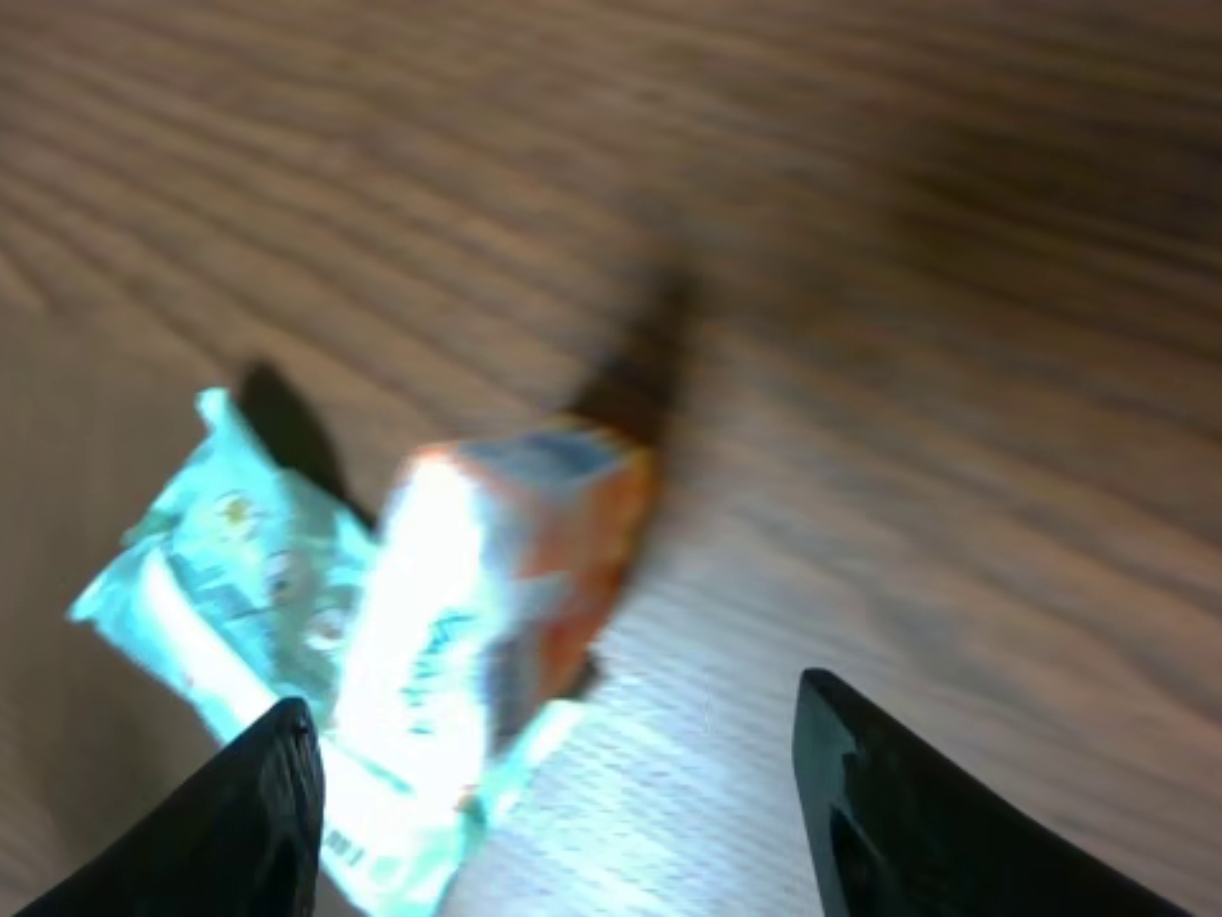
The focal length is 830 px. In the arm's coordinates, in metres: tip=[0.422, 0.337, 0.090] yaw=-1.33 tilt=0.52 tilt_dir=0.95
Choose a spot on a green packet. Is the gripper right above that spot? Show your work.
Green packet: pixel (220, 602)
Going straight down, the gripper lands at: (686, 596)
Gap right in the image ≈ -0.104 m
Gap up in the image ≈ -0.004 m
Image right, in the arm's axes = (cos(yaw), sin(yaw)) = (cos(-1.33), sin(-1.33)) = (0.238, -0.971)
Image up, in the arm's axes = (-sin(yaw), cos(yaw)) = (0.971, 0.238)
Move = gap right × image right + gap up × image up = -0.104 × (0.238, -0.971) + (-0.004) × (0.971, 0.238) = (-0.029, 0.100) m
Goal = tip + move = (0.422, 0.337) + (-0.029, 0.100) = (0.393, 0.437) m
Distance to move = √((-0.029)² + 0.100²) = 0.104 m
Lined up (within 0.02 m)? 0.104 ≥ 0.02, so no
